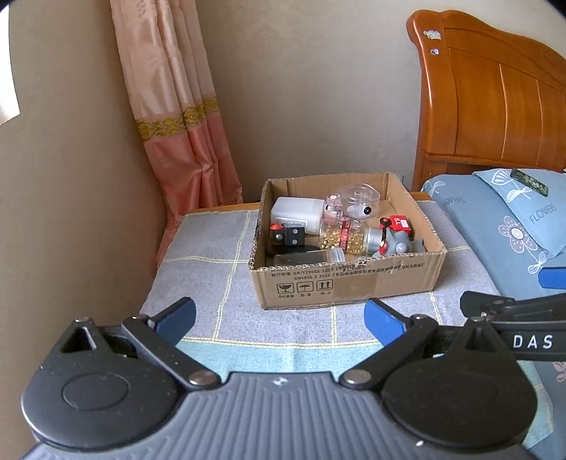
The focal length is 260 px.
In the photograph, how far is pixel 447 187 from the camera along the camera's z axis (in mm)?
741

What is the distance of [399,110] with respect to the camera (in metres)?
0.857

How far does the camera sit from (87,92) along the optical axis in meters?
0.413

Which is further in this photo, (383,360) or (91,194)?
(91,194)

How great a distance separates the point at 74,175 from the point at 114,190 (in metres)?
0.138

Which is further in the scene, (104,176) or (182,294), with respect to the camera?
(104,176)

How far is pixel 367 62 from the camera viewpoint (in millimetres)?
758

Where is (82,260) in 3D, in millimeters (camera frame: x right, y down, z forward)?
(-423, 49, 450)

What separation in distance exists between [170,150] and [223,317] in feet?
1.672

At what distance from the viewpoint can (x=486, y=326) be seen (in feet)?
0.243

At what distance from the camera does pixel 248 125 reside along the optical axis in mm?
937

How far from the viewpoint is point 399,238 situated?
33.0 cm

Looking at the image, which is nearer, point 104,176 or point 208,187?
point 104,176

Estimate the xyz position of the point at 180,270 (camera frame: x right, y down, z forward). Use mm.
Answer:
(-170, 54, 425)

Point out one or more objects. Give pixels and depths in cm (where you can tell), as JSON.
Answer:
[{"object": "red toy block", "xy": [398, 225]}, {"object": "black cube", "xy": [294, 235], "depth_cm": 39.0}, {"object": "grey checked cloth", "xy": [212, 269], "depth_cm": 42.3}, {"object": "white cap", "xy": [338, 255], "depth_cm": 33.1}, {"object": "clear plastic case", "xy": [357, 200]}, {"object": "pink curtain", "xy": [177, 117], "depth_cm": 58.4}]

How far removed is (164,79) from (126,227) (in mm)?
390

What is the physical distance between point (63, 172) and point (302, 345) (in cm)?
54.5

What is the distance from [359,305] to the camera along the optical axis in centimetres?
34.1
